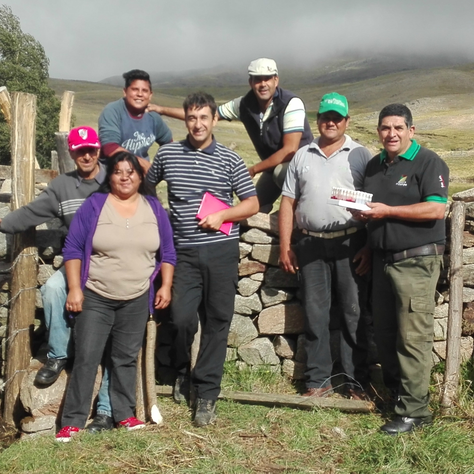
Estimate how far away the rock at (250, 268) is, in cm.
613.3
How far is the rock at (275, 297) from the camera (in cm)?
616.4
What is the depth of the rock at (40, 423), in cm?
523.4
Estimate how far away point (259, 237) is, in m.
6.10
